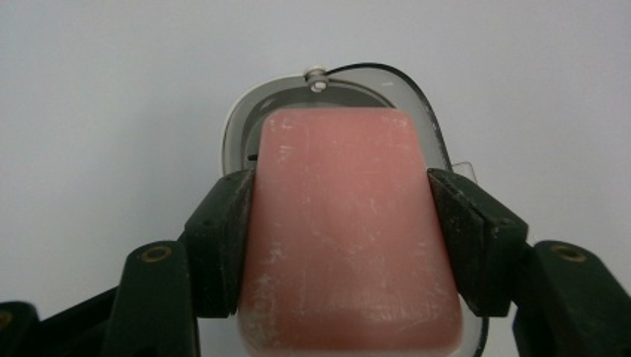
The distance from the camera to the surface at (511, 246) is 0.064 m.
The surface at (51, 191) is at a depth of 0.171 m.
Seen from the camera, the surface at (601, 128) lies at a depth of 0.181 m.
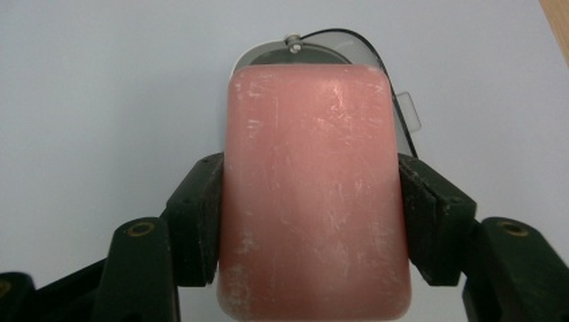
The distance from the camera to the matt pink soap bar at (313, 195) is 0.071 m.
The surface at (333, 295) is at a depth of 0.067 m.
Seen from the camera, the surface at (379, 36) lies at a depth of 0.221 m.
